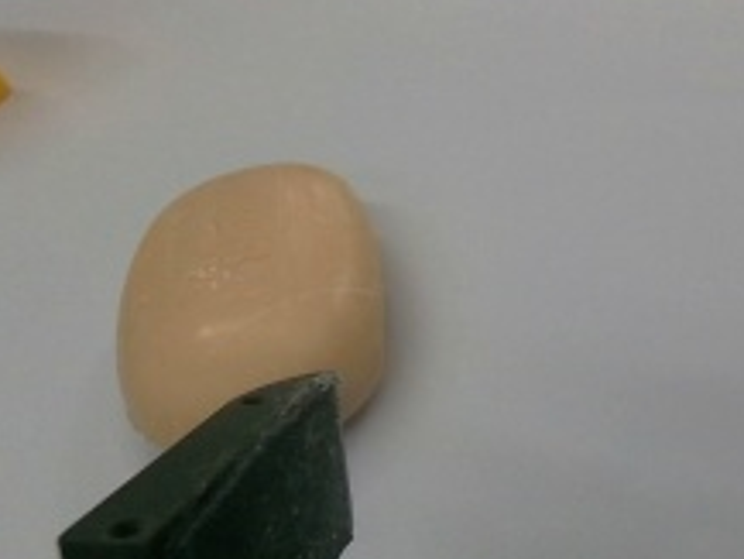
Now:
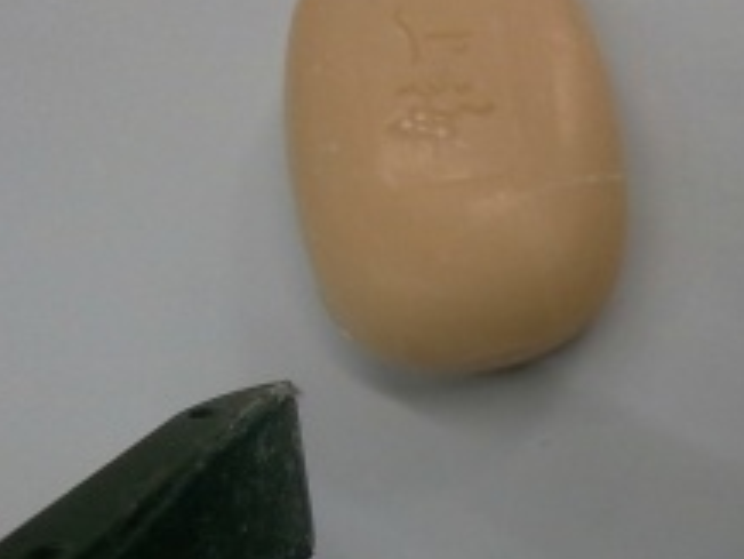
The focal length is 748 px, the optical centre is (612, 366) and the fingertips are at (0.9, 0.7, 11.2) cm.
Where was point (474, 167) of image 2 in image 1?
[247, 291]
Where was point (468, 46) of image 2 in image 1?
[257, 225]
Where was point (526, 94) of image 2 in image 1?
[294, 244]
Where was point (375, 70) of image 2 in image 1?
[187, 249]
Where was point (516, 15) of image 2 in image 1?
[298, 196]
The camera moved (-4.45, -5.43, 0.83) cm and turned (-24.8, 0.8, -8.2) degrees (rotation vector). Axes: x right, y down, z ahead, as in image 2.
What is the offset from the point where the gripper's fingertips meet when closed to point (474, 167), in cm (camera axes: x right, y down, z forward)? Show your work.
Same point in image 1: (247, 291)
Lens distortion: small
Without the rotation = (247, 291) rotated by (24.8, -0.8, 8.2) degrees = (212, -143)
Parallax in y = -143 - 167 = -310 px
Pixels from centre = -143 - 366 = -509 px
Depth = (focal length * move down - pixels from centre * move ahead) / parallax = (748 * (-5.43) - (-509) * 0.83) / (-310) = (-4061.64 - (-422.47)) / (-310) = -3639.17 / (-310) = 11.7 cm
Right of the camera = (x - centre x) * depth / focal length = (474 - 612) * 11.7 / 748 = -2.2 cm
Down from the camera = (y - centre y) * depth / focal length = (167 - 366) * 11.7 / 748 = -3.1 cm
Offset = (right, down, depth) - fingertips = (-2.2, -3.1, 11.7) - (0.9, 0.7, 11.2) = (-3.1, -3.8, 0.5) cm
Between the fingers? no
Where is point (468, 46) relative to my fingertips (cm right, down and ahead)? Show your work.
Same point in image 1: (257, 225)
Lens distortion: small
Without the rotation = (257, 225) rotated by (24.8, -0.8, 8.2) degrees = (218, -238)
Parallax in y = -238 - 46 = -284 px
Pixels from centre = -238 - 366 = -604 px
Depth = (focal length * move down - pixels from centre * move ahead) / parallax = (748 * (-5.43) - (-604) * 0.83) / (-284) = (-4061.64 - (-501.32)) / (-284) = -3560.32 / (-284) = 12.5 cm
Right of the camera = (x - centre x) * depth / focal length = (468 - 612) * 12.5 / 748 = -2.4 cm
Down from the camera = (y - centre y) * depth / focal length = (46 - 366) * 12.5 / 748 = -5.3 cm
Offset = (right, down, depth) - fingertips = (-2.4, -5.3, 12.5) - (0.9, 0.7, 11.2) = (-3.3, -6.0, 1.3) cm
Between the fingers? no
